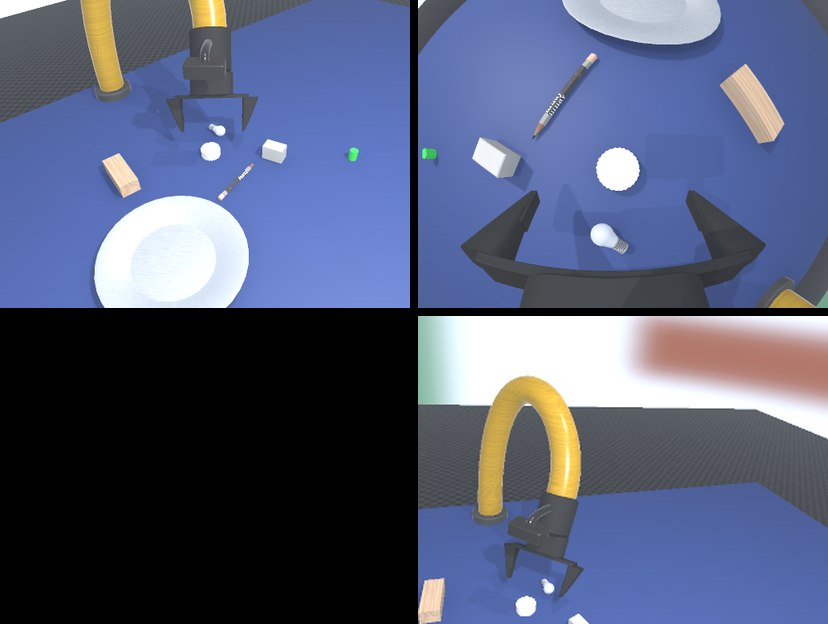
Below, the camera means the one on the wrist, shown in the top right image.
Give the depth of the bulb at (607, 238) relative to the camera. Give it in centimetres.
Roughly 14.3 centimetres.
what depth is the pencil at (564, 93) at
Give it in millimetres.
Approximately 160 millimetres.
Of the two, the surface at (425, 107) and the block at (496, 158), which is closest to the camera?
The block at (496, 158) is nearer.
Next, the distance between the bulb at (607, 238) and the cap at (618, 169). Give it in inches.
I'd say 2.4 inches.
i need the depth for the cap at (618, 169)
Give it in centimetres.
15.1 centimetres or so.
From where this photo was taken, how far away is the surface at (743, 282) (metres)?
The camera is 0.166 metres from the surface at (743, 282).
